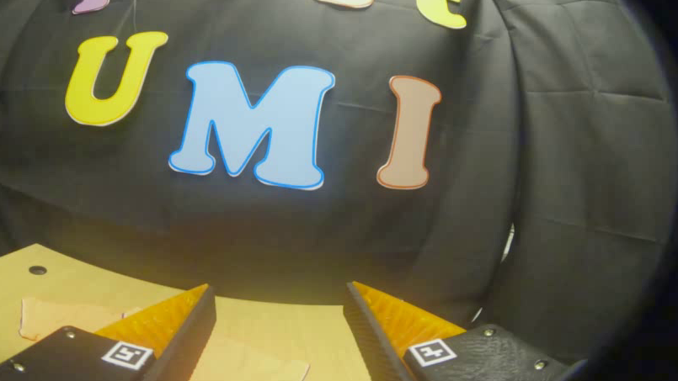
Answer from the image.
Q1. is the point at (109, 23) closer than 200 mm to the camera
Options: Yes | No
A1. No

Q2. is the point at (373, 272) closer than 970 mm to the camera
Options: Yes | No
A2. Yes

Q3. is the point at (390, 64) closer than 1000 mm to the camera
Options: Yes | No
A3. Yes

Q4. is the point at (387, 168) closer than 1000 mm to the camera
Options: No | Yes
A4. Yes

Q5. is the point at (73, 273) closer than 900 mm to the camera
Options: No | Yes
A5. Yes

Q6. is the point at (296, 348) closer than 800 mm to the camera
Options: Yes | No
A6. Yes

